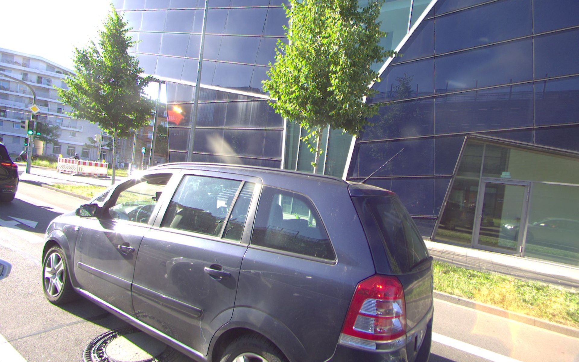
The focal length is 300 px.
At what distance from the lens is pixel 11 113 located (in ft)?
213

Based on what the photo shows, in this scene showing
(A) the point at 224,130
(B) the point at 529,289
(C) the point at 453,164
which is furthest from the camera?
(A) the point at 224,130

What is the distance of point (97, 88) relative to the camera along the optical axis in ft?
38.2

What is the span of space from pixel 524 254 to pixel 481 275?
163 inches

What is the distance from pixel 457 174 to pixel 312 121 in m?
6.35

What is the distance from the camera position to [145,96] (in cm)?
1204

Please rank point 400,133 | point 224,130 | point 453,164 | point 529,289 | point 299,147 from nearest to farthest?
point 529,289
point 453,164
point 400,133
point 299,147
point 224,130

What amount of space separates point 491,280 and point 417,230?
212 inches

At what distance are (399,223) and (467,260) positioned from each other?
749cm

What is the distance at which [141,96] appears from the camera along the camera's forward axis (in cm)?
1208

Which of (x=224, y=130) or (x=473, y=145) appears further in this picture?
(x=224, y=130)

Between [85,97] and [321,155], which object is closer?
[321,155]

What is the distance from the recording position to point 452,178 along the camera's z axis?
10.0 meters

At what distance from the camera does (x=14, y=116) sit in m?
65.3

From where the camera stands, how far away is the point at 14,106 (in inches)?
2547

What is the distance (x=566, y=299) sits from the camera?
5480 mm

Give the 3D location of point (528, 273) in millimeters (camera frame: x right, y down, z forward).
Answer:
(5761, 1975, 7216)

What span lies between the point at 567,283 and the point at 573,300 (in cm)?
164

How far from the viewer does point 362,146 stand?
38.2ft

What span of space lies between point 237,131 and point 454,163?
32.0ft

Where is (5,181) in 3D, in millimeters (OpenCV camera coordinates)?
(-7474, -186, 7786)

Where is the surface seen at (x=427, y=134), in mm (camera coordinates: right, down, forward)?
(4788, -1818, 10395)

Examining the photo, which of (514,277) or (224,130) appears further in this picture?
(224,130)
